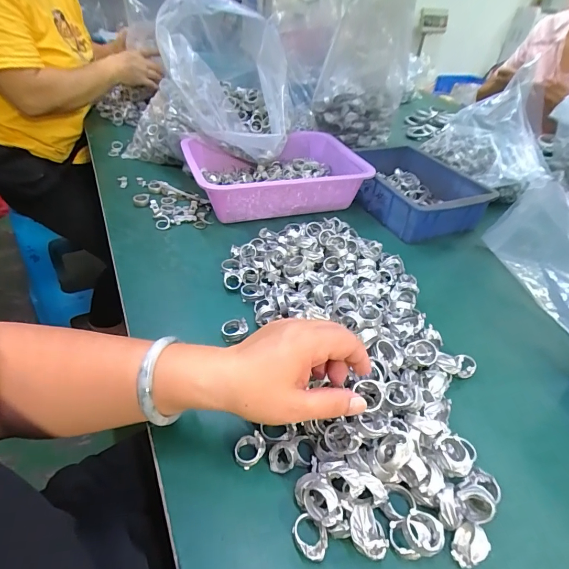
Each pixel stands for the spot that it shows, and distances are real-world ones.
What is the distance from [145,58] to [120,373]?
823 mm

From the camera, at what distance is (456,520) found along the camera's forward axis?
26.7 cm

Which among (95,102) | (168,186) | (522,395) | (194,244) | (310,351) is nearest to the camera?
(310,351)

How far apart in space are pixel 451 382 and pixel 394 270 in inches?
6.92

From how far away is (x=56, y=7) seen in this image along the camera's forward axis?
2.491ft

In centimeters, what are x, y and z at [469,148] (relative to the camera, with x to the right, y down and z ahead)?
(37.5, -27.6, 72.3)

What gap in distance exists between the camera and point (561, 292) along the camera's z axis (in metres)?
0.445

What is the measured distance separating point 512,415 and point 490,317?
0.486 feet

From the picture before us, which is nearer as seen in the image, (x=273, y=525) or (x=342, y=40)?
(x=273, y=525)

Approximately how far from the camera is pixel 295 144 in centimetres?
72.0

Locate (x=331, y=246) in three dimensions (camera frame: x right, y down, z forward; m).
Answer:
(0.063, -0.050, 0.471)

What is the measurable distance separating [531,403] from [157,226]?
1.762ft

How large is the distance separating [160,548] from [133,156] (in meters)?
0.683

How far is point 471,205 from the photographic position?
1.898 ft

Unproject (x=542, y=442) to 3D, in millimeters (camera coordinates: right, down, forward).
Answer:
(248, 152, 343)

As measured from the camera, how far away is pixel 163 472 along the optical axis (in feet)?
0.968

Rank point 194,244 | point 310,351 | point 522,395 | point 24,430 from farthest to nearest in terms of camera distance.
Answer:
1. point 194,244
2. point 522,395
3. point 24,430
4. point 310,351

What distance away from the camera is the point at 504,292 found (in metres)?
0.512

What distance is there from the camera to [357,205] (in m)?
0.666

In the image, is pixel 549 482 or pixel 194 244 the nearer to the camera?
pixel 549 482

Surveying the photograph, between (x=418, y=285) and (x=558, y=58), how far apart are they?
1.138 m

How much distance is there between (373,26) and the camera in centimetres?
73.6

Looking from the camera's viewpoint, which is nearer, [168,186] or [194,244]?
[194,244]
